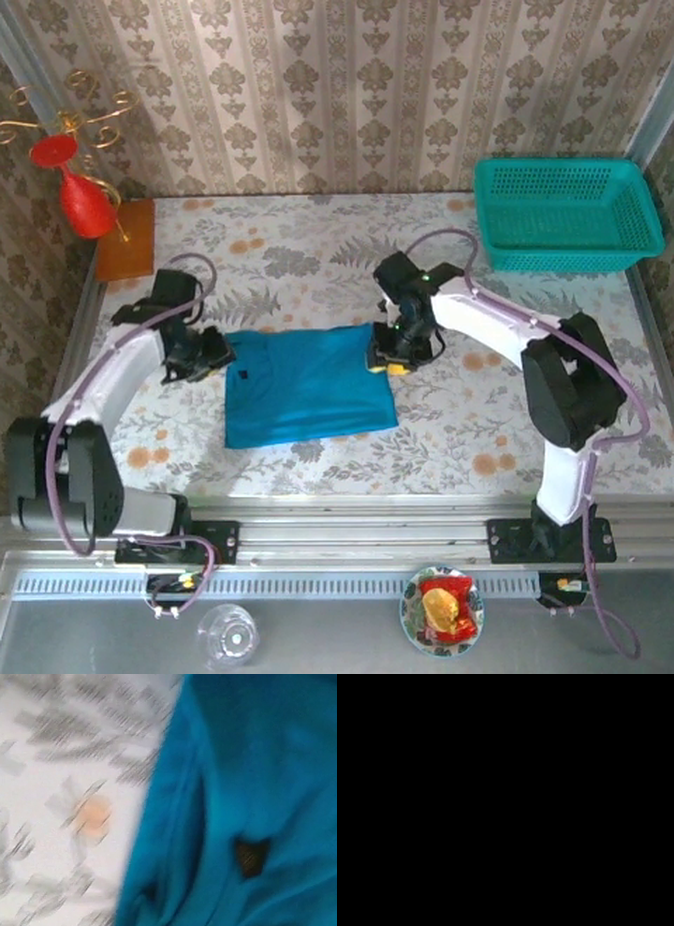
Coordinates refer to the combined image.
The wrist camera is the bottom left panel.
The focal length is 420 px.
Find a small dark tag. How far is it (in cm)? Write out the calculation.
Position in the image: (249, 857)
Edge pixels: (236, 858), (265, 858)
Span in pixels = 265 - 236 = 29 px
Actual span ≈ 1.1 cm
Depth = focal length * actual span / span in pixels = 420 * 1.1 / 29 = 15.9 cm
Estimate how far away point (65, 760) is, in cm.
15.0
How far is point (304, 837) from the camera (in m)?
0.161
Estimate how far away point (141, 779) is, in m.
0.160
